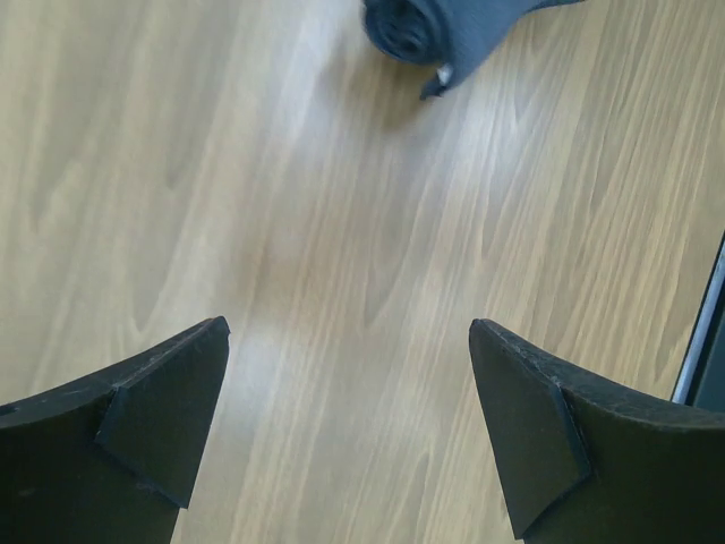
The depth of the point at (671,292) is 33 cm.
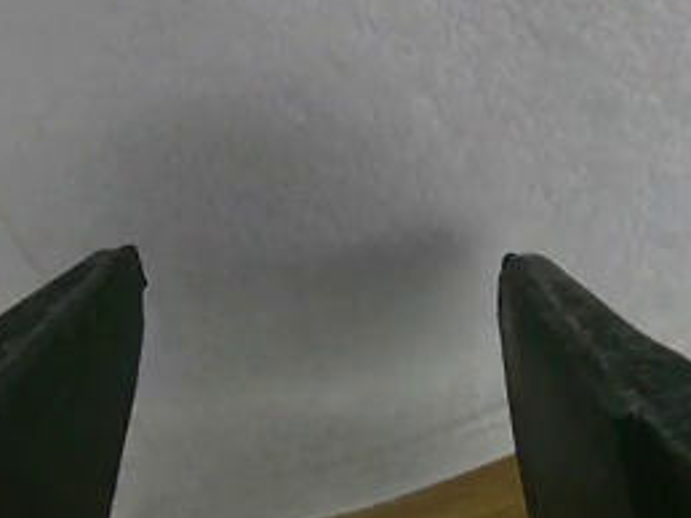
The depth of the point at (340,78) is 16 cm.
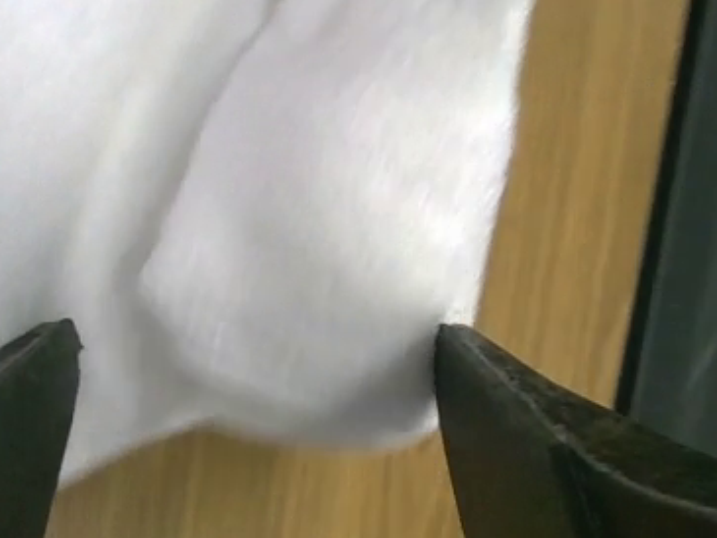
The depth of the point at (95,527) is 16 cm.
